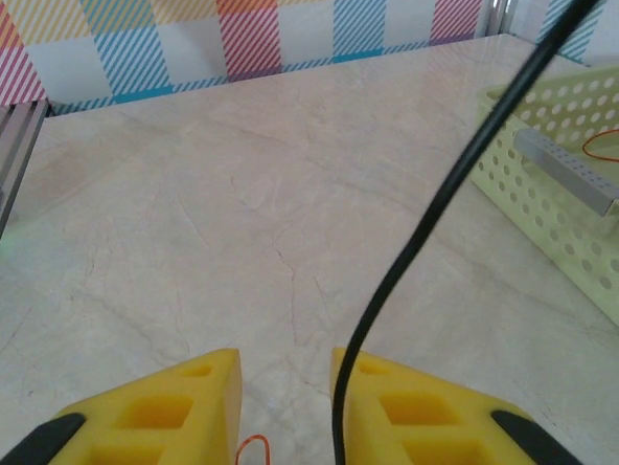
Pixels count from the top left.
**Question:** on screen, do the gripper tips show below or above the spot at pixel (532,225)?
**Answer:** below

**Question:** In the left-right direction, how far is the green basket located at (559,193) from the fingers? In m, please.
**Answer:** 0.180 to the right

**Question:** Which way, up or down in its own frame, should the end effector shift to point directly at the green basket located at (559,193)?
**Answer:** down

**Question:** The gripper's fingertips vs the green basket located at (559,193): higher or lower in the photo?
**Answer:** lower

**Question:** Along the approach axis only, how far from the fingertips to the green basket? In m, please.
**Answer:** 0.176

